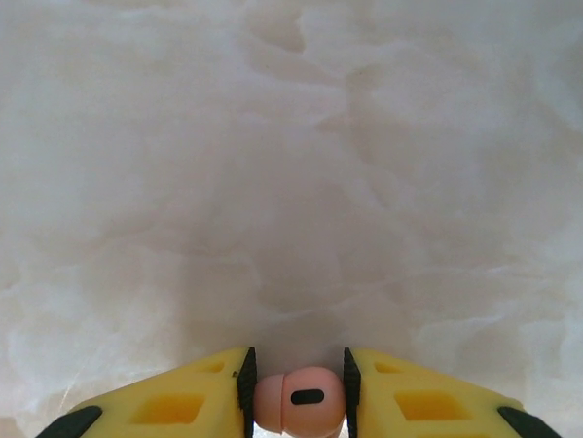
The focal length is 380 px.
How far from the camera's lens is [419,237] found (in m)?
0.091

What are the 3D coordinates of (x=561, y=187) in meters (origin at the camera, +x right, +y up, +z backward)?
(0.066, 0.008, -0.091)

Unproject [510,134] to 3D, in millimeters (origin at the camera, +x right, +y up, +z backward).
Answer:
(52, 20, -89)

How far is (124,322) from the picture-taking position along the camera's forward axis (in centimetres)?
9.2

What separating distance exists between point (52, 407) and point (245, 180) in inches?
2.88

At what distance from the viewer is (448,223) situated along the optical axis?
0.091 metres

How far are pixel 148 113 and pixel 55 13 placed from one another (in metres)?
0.029

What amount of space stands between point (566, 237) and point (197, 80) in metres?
0.096

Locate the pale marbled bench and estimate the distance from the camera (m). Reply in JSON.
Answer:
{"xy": [299, 161], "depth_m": 0.089}

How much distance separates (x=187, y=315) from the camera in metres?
0.092

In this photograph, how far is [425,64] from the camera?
8.7 centimetres

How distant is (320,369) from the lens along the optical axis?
3.52 inches

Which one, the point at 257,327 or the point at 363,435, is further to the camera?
the point at 257,327

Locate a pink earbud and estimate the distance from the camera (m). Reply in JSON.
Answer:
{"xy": [291, 403], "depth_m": 0.086}

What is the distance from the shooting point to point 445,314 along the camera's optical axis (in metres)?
0.094

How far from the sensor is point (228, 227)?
3.54 inches

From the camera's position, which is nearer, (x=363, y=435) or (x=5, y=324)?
(x=363, y=435)

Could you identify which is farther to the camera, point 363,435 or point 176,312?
point 176,312

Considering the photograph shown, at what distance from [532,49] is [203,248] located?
90 mm
